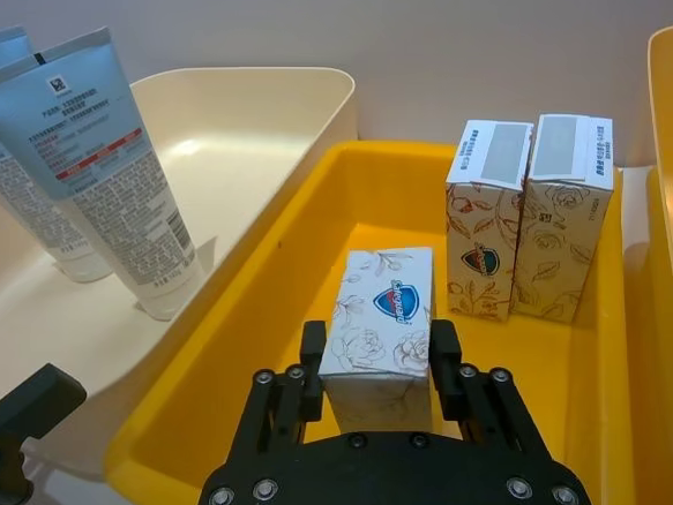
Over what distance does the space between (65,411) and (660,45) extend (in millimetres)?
348

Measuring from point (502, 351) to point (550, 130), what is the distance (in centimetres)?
12.2

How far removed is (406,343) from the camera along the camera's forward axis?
0.151m

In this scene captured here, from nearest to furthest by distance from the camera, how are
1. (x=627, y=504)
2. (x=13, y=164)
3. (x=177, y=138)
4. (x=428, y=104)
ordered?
(x=627, y=504), (x=13, y=164), (x=428, y=104), (x=177, y=138)

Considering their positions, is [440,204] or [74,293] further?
[74,293]

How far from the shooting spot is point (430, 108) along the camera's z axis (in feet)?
1.313

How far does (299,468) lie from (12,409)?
0.279ft

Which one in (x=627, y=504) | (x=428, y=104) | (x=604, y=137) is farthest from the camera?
(x=428, y=104)

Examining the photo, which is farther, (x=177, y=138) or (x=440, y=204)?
(x=177, y=138)

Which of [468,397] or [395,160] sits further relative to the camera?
[395,160]

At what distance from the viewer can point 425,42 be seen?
36.2cm

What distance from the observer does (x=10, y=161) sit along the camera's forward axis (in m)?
0.298

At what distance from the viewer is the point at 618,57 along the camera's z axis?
0.314 meters

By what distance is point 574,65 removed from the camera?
0.329 meters

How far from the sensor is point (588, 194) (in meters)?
0.194

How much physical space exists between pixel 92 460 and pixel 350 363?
15.5cm

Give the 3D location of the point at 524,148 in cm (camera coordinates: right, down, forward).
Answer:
(9.3, -5.2, 22.1)

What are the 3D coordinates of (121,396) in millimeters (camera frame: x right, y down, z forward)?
(-90, 60, 193)

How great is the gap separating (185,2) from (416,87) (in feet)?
0.765

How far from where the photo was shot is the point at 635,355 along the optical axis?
0.170m

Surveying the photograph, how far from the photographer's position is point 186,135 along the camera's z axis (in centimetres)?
49.7

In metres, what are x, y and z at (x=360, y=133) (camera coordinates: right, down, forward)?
(0.024, -0.118, 0.447)

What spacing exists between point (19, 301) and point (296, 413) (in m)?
0.326
